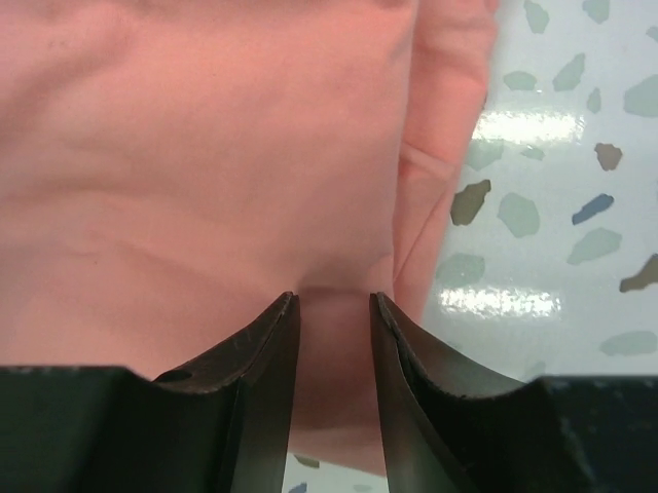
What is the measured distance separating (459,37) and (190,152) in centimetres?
10.1

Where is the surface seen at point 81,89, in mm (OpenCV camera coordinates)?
(-88, -56, 137)

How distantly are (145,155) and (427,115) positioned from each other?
0.334ft

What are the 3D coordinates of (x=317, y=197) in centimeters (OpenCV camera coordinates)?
(-0.7, -2.0, 14.4)

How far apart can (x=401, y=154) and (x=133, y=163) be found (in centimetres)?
9.7

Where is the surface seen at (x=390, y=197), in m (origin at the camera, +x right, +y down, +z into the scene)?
(0.019, -0.020, 0.143)

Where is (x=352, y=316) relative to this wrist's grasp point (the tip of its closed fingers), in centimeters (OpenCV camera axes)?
(0.7, 0.7, 0.7)

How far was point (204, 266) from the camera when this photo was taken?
0.518 ft

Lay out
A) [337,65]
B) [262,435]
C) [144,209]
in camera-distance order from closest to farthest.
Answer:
[262,435] → [337,65] → [144,209]

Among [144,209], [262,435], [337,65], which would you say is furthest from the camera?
[144,209]

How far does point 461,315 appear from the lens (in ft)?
0.550

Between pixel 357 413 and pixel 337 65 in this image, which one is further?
pixel 357 413

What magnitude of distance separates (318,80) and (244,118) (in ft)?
0.094

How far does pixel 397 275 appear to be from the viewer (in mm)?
158

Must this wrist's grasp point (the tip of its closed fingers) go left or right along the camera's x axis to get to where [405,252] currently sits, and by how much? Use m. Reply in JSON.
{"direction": "right", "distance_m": 0.028}

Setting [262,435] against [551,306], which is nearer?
[262,435]

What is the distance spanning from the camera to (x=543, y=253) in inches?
6.23

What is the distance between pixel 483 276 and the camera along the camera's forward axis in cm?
16.3

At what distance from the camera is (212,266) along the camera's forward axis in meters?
0.157

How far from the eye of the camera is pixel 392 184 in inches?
5.59

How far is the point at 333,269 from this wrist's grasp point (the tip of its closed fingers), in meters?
0.012

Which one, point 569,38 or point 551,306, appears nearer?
point 569,38

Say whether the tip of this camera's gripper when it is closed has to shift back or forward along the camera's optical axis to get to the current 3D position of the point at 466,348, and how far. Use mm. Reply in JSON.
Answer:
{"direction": "forward", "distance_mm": 21}

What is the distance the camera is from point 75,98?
5.45 inches

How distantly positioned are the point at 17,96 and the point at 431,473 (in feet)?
0.561

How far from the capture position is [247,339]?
0.096m

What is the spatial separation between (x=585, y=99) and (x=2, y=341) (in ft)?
0.837
